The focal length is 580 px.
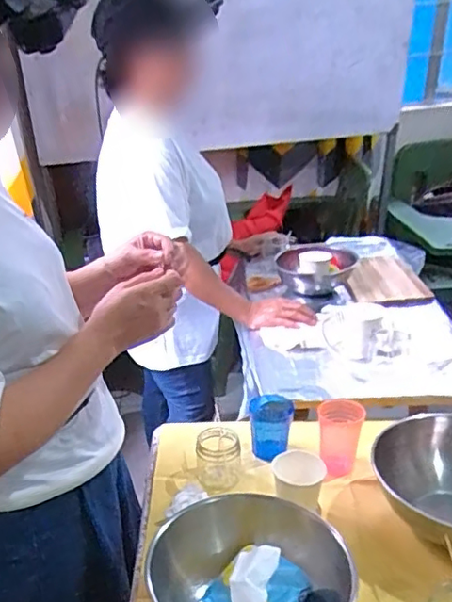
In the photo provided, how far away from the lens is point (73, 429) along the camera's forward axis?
728 millimetres

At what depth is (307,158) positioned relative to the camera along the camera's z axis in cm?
223.7

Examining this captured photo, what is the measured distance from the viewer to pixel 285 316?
1.273 m

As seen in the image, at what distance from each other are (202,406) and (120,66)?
2.721 ft

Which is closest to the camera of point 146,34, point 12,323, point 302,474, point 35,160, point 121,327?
point 12,323

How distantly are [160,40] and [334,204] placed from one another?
3.902 feet

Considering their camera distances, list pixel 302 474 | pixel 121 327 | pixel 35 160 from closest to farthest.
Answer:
pixel 121 327 → pixel 302 474 → pixel 35 160

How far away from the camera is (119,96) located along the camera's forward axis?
1.384 metres

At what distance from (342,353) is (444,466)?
1.127 ft

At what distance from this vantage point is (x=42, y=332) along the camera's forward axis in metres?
0.654

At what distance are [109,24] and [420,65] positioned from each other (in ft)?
4.821

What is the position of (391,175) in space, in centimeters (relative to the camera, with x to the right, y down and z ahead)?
(55.7, -41.2, 227.1)

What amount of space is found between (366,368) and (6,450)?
743 millimetres

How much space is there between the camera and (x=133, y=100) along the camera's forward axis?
1.409m

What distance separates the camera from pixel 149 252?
77.5 cm

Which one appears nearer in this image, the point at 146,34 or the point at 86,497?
the point at 86,497

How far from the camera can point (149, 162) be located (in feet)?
5.396

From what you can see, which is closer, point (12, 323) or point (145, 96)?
point (12, 323)

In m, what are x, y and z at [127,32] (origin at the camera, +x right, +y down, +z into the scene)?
(-0.217, -0.544, 1.308)

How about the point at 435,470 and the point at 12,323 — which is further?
the point at 435,470

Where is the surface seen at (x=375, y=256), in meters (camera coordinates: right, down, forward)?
(0.362, -0.095, 1.582)

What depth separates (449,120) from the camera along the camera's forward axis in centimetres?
243.6

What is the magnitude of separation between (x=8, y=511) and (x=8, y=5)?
0.551 meters
